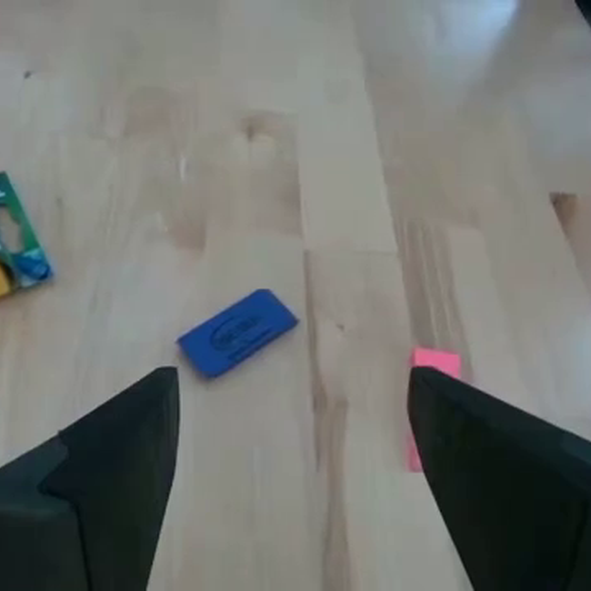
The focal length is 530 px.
Query: open gripper how much for the blue eraser?
[A] 22 mm [B] 45 mm [C] 92 mm
Result: [A] 22 mm
